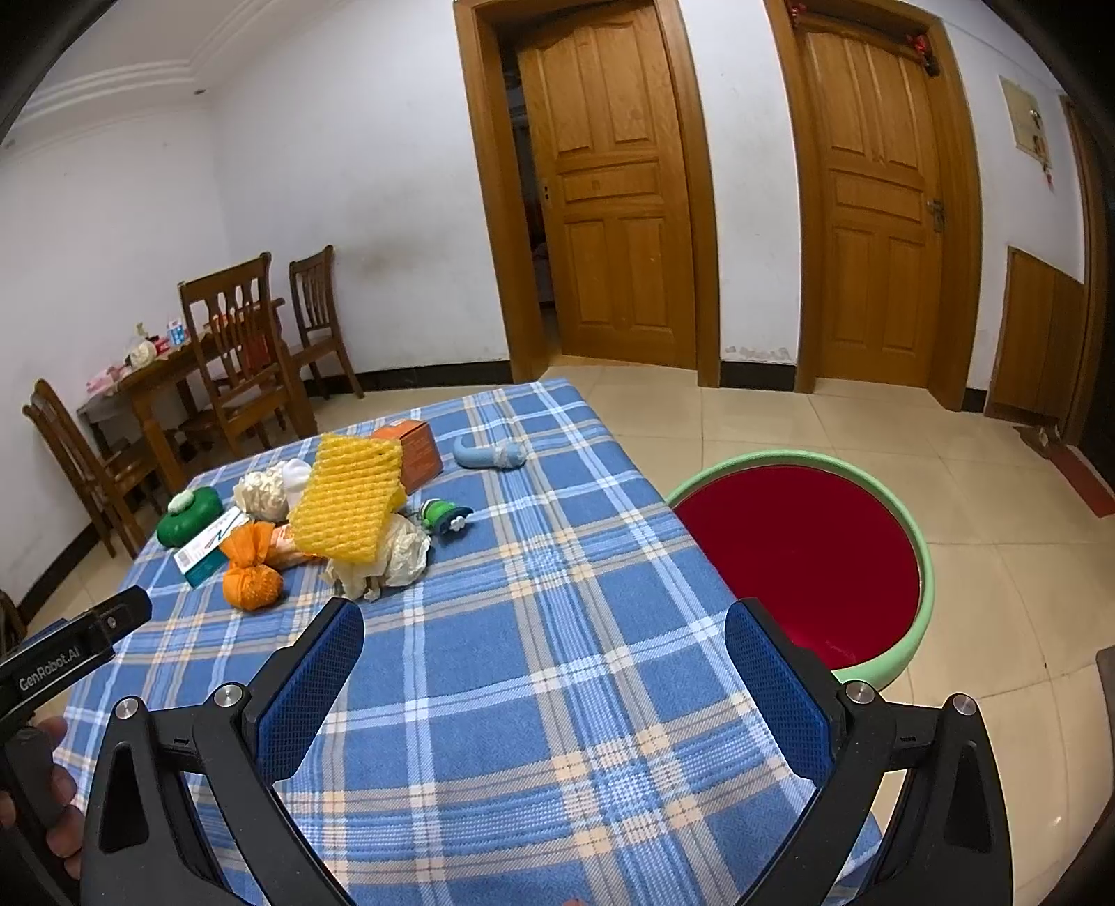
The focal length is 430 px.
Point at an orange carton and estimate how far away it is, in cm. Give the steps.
Position in the image: (419, 451)
Edges: (395, 423), (430, 479)
Size in pixels = sqrt((430 - 395)^2 + (479 - 423)^2) = 66 px
Real size ≈ 5.8 cm
Depth = focal length * real size / size in pixels = 430 * 5.8 / 66 = 37.8 cm
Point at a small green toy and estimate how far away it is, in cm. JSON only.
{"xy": [443, 517], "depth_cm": 29.3}
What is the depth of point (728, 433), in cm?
145.4
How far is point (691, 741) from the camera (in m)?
0.153
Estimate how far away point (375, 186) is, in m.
1.684
